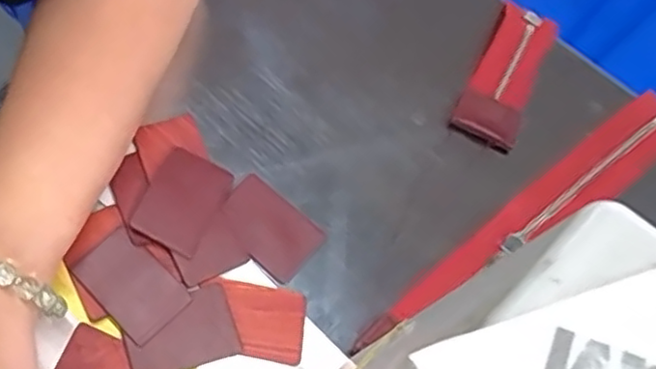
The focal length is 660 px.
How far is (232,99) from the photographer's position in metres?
0.366

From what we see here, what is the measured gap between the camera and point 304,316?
32.1cm

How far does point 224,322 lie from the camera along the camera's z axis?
30.9cm

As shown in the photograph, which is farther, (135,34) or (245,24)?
(245,24)

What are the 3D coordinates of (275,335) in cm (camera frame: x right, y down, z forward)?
(-2.6, 7.1, 31.2)

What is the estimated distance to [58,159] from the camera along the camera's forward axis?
27.4cm

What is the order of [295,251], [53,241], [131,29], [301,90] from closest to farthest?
[53,241], [131,29], [295,251], [301,90]

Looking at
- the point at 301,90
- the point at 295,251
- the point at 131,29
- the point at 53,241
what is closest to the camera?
the point at 53,241

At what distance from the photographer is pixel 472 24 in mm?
421

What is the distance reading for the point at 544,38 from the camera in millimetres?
429

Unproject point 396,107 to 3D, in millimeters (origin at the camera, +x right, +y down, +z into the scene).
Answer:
(35, -42, 389)

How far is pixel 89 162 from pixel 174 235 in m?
0.058

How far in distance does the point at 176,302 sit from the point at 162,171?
69 millimetres

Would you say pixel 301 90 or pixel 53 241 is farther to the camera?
pixel 301 90

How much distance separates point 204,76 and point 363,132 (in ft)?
0.308

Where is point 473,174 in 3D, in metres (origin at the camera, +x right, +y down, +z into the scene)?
(0.074, -0.005, 0.383)

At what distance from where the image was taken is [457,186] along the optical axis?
37.6 centimetres

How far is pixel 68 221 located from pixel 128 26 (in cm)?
9.6

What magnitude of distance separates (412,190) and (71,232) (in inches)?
7.09

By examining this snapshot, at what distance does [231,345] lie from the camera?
305 mm

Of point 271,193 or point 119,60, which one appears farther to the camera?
point 271,193

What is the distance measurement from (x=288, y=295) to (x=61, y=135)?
0.132 meters

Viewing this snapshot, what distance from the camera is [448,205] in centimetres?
36.9
